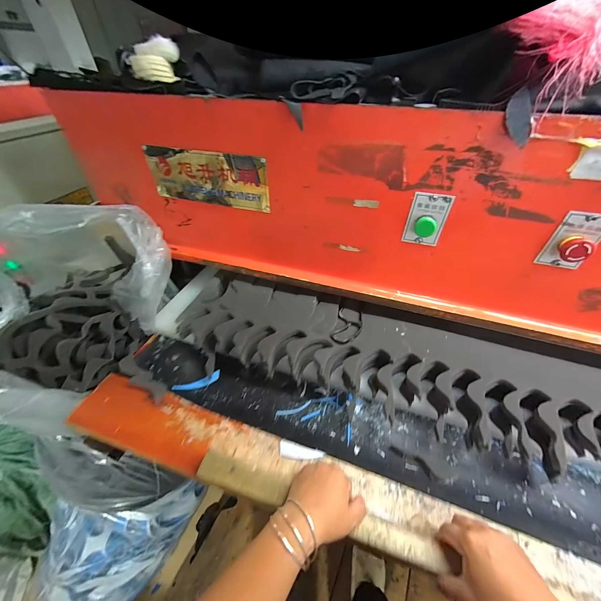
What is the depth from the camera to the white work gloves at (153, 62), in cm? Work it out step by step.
Edges: (127, 59), (179, 59)
Actual size parallel to the image plane ≈ 9.6 cm
Size in pixels = 179 − 127 = 52 px
Focal length ≈ 260 px
Distance = focal length × actual size ÷ size in pixels = 260 × 9.6 ÷ 52 = 48.0 cm
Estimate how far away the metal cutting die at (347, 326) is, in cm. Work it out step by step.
Edges: (353, 309), (342, 344)
Actual size parallel to the image plane ≈ 8.3 cm
Size in pixels = √((353 − 342)² + (344 − 309)²) = 37 px
Distance = focal length × actual size ÷ size in pixels = 260 × 8.3 ÷ 37 = 58.3 cm
